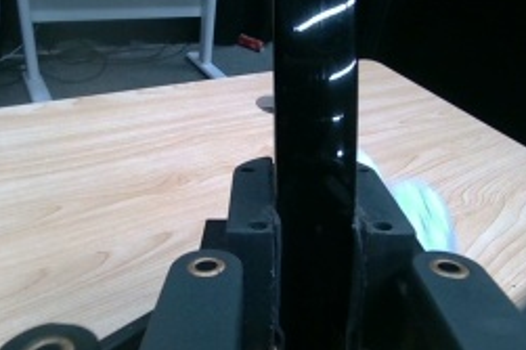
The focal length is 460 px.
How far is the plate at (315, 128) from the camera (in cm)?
8.3
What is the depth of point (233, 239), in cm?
7.9
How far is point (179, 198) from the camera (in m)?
0.39
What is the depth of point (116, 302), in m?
0.30
